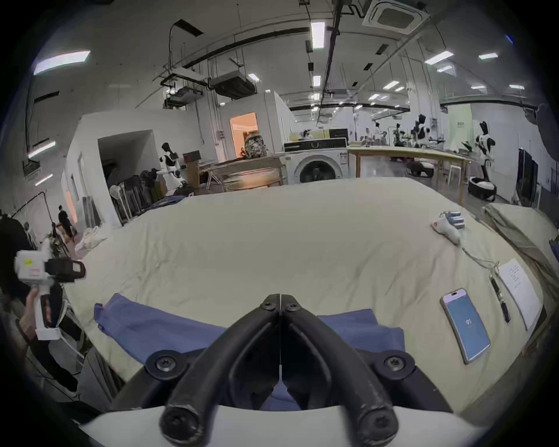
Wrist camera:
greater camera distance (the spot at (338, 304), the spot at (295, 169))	The spot at (295, 169).
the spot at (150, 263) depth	450mm.
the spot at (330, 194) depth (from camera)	780mm.
